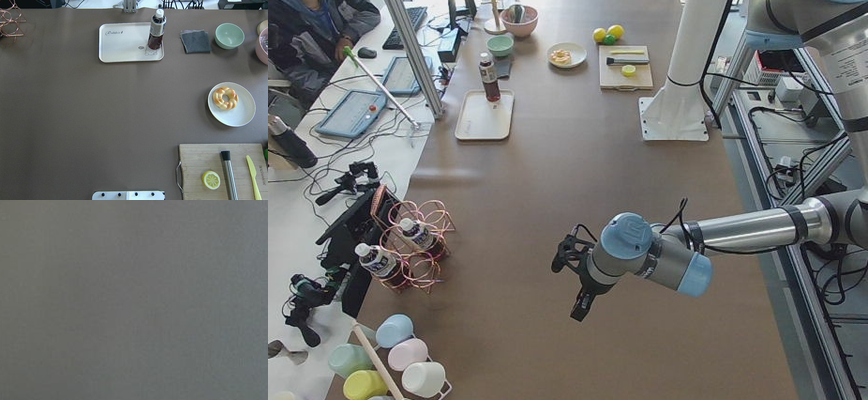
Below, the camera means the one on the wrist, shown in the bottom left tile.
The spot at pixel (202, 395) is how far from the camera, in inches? 13.6 inches
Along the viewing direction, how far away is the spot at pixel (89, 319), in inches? 13.8 inches
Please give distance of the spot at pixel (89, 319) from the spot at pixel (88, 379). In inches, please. 1.7 inches
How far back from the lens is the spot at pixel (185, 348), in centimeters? 34.9 centimeters
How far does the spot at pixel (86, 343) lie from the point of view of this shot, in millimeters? 349 millimeters
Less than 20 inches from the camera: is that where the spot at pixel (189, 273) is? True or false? true
